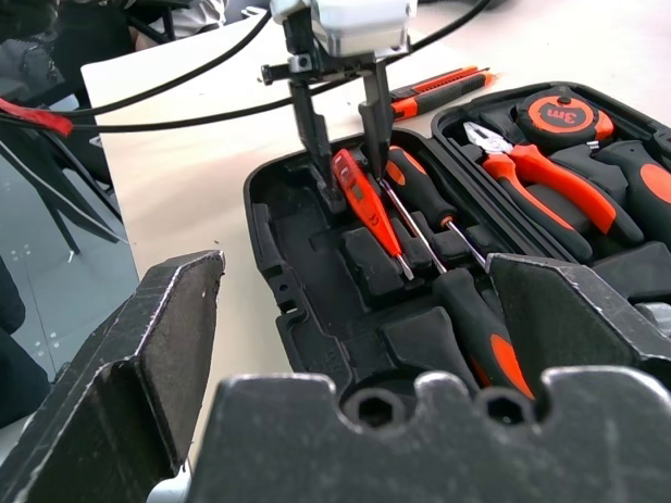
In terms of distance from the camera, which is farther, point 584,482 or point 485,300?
point 485,300

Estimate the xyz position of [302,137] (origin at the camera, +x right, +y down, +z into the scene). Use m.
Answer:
(-0.022, -0.076, 0.288)

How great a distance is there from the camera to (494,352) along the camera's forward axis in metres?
0.200

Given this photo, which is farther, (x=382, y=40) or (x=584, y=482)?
(x=382, y=40)

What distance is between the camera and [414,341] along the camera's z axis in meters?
0.210

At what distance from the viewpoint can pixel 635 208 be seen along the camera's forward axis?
10.12 inches

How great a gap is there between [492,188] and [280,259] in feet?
0.459

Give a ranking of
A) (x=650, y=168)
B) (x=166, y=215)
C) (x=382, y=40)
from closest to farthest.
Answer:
(x=382, y=40) → (x=650, y=168) → (x=166, y=215)

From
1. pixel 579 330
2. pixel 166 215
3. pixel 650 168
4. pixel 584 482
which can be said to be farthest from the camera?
pixel 166 215

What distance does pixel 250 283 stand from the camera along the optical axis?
277 mm

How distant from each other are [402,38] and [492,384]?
0.171 meters

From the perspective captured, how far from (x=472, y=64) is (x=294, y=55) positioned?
27.8cm

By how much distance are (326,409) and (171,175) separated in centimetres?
36.1

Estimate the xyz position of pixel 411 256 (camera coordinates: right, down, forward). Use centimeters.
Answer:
(4.3, 0.3, 24.7)

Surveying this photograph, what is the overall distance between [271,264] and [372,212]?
0.071 m

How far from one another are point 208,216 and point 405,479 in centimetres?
30.9

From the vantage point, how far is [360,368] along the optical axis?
0.208 m

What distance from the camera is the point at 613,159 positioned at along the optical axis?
0.284 metres

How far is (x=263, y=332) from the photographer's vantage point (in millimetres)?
250

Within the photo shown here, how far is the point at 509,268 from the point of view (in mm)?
93

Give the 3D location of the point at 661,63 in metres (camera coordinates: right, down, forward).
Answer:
(0.313, -0.181, 0.418)

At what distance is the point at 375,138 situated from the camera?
285 millimetres

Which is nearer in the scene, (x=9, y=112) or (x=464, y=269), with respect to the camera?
(x=464, y=269)
